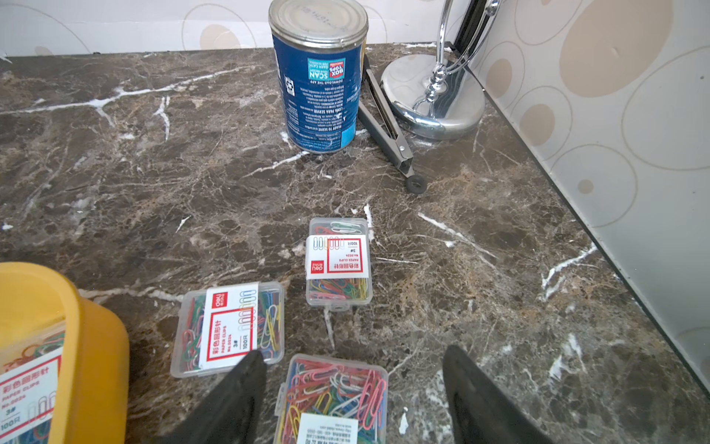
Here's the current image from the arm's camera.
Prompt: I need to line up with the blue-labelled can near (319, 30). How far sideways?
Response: Around 0.030 meters to the left.

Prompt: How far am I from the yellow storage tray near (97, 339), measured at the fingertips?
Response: My estimate: 0.150 meters.

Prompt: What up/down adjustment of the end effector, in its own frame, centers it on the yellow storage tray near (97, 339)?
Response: Go 0.029 meters down.

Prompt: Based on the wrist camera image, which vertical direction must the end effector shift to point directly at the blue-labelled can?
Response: It's up.

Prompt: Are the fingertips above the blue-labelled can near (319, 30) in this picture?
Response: No.

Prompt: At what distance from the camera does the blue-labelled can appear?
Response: I'd say 0.199 meters.

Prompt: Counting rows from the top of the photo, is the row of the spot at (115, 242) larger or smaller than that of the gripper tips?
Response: The row number is smaller for the spot at (115, 242).

